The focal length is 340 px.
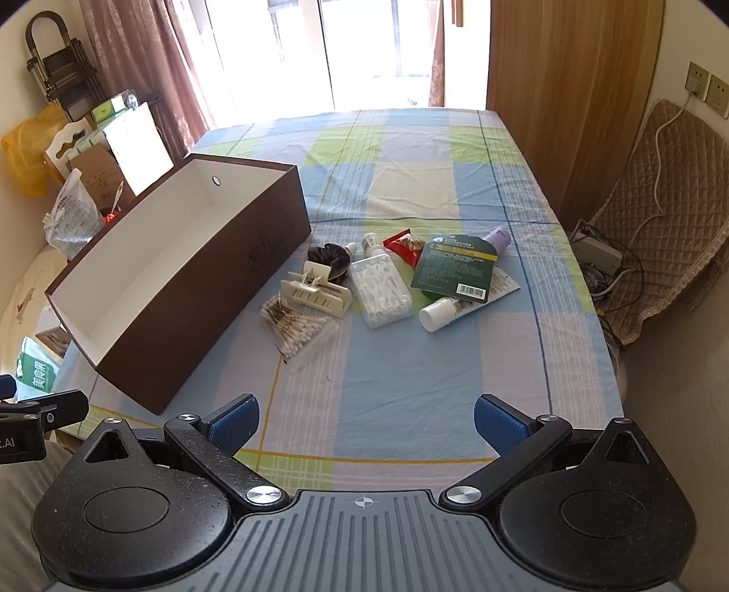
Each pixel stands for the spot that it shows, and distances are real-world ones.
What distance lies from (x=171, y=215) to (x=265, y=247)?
24.6 cm

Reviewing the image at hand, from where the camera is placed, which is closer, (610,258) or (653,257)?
(653,257)

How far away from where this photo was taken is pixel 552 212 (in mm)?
491

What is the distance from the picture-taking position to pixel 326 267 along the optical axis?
0.40m

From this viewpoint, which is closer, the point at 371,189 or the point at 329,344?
the point at 329,344

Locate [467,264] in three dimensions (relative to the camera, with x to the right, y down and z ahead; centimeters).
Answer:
(12.6, -6.1, 39.8)

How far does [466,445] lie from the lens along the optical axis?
30.4 cm

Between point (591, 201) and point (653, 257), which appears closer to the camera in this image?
point (653, 257)

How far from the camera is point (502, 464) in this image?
6.7cm

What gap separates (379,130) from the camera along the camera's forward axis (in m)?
0.69

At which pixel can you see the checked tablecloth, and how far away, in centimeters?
(410, 378), 35.4 centimeters

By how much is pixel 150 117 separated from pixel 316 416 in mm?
1639

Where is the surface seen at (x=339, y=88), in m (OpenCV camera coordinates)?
(-0.142, -1.329, 1.675)

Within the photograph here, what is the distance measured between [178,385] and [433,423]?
29.8 centimetres

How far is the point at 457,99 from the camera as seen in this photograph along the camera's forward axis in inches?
43.25

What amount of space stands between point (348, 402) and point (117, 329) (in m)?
0.39

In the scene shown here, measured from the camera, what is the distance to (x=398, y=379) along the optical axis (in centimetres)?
35.6

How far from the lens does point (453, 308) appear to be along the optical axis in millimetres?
369
